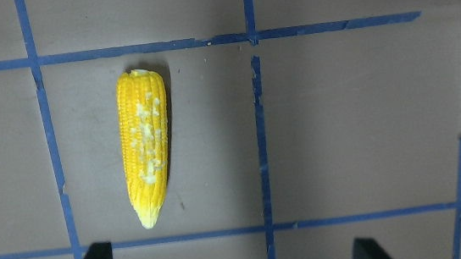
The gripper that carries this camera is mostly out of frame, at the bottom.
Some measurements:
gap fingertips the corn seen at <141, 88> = 25.3 cm
